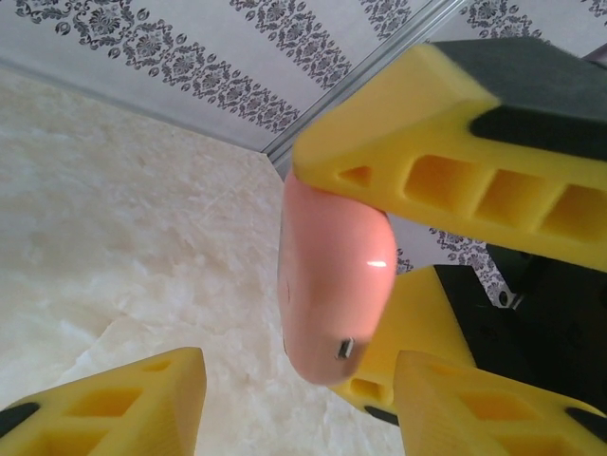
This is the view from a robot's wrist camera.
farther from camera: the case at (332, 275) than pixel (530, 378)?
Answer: no
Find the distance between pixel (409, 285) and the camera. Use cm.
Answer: 12.8
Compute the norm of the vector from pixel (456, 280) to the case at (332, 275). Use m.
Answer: 0.077
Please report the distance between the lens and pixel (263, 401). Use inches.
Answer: 13.5
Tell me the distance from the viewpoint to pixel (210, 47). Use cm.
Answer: 49.3
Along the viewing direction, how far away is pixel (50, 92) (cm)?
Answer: 36.2
